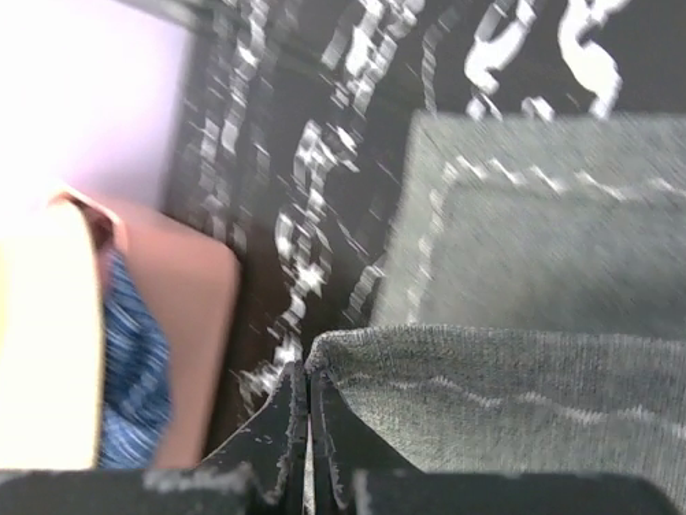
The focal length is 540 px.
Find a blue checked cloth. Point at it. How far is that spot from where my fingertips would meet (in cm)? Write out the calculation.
Where the fingertips would meet: at (309, 380), depth ≈ 14.9 cm
Blue checked cloth: at (136, 345), depth ≈ 27.6 cm
Forward = object depth − fingertip depth = 27.6 − 14.9 = 12.7 cm
Right of the fingertips ≈ -9.1 cm
Down from the fingertips ≈ -0.1 cm
Distance = √(forward² + right² + down²) = √(12.7² + (-9.1)² + (-0.1)²) = 15.6 cm
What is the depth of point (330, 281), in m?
0.285
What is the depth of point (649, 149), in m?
0.164
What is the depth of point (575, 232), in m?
0.181
